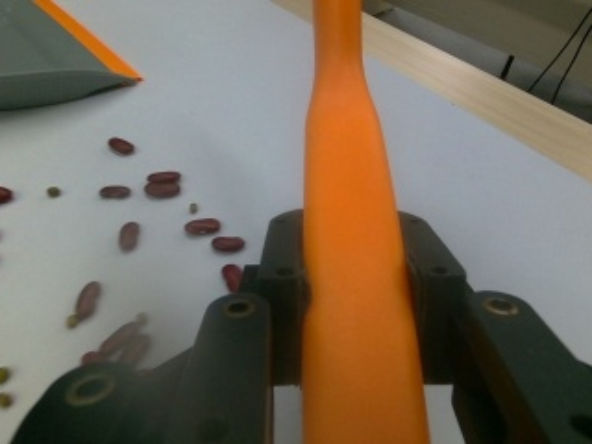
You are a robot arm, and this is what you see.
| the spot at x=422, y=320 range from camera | 8cm |
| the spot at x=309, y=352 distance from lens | 7cm |
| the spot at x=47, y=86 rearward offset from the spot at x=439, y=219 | 3cm |
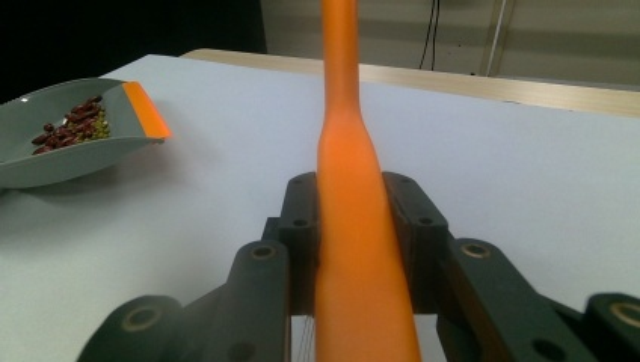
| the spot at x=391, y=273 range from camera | 8cm |
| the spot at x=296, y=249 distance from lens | 8cm |
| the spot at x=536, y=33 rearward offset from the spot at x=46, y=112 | 77cm |
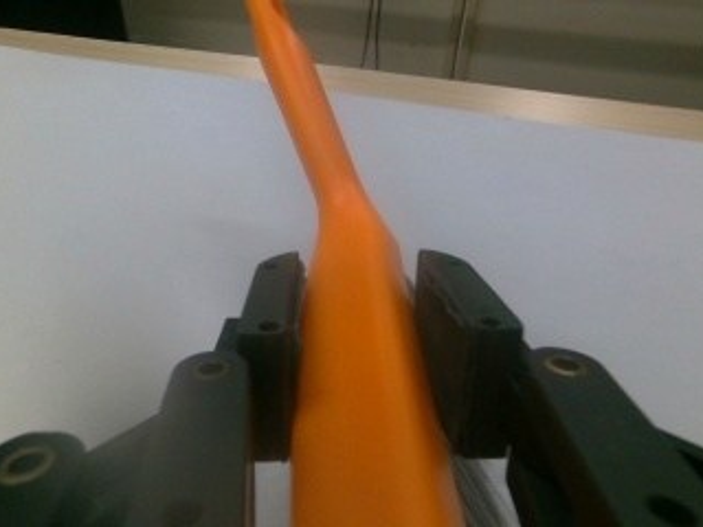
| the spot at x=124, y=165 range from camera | 26cm |
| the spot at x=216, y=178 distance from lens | 25cm |
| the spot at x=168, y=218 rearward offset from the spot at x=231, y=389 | 17cm |
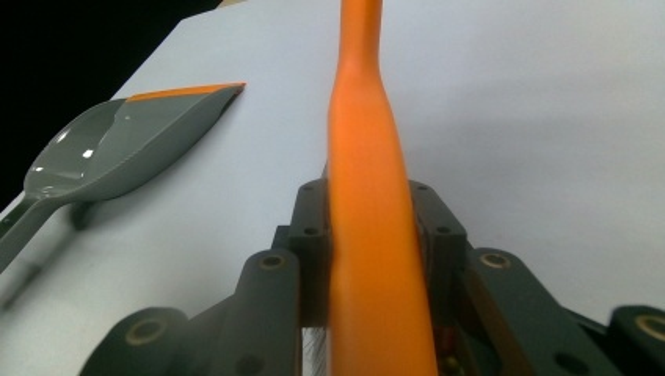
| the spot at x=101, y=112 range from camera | 35cm |
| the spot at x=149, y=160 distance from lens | 24cm |
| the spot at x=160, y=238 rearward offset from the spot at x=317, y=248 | 14cm |
